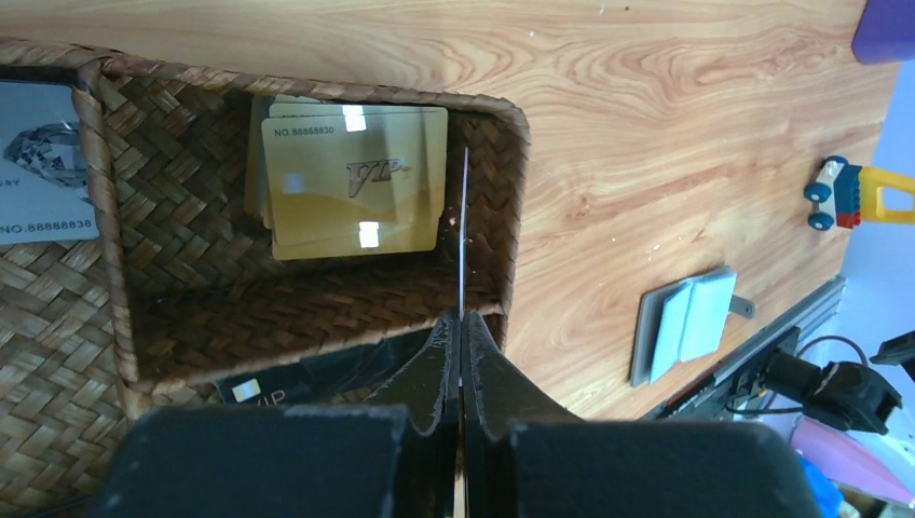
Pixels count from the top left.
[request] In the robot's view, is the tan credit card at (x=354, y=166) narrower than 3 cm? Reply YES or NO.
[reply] NO
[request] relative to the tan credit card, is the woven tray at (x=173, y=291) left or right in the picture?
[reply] left
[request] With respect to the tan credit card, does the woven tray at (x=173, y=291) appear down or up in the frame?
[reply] down
